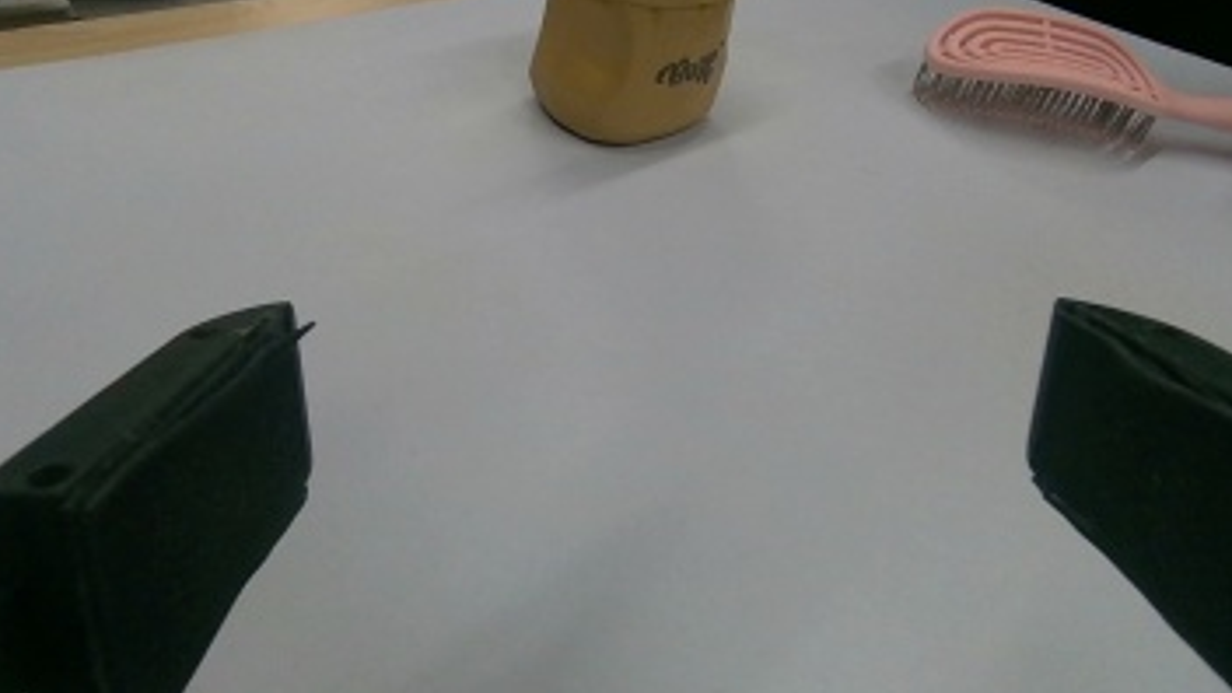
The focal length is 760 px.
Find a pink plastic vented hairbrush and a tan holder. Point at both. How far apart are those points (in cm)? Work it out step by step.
Pink plastic vented hairbrush: pixel (1023, 64), depth ≈ 37.8 cm
Tan holder: pixel (635, 22), depth ≈ 28.9 cm
Gap in the image plane ≈ 20.0 cm
Depth gap = 37.8 − 28.9 = 8.9 cm
Straight-line distance = √(gap in the image plane² + depth gap²) = √(20.0² + 8.9²) = 21.9 cm
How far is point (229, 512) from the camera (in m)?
0.072
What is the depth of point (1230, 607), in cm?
6.7
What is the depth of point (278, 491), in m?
0.081
